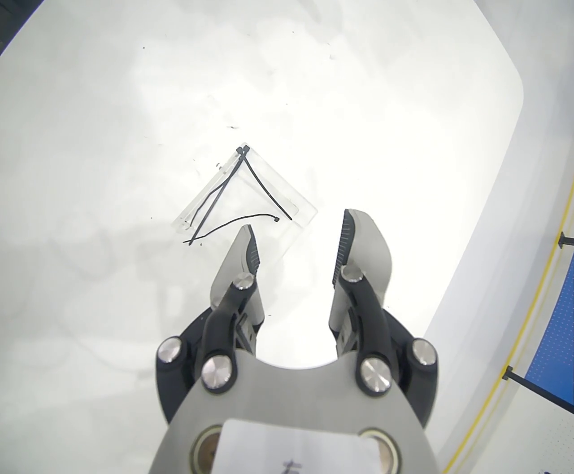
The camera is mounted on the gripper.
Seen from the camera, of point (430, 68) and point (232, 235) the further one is point (430, 68).
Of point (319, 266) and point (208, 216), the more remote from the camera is point (319, 266).
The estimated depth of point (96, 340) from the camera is nineteen centimetres.
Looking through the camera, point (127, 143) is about nineteen centimetres away.
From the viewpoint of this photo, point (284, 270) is twenty-five centimetres away.
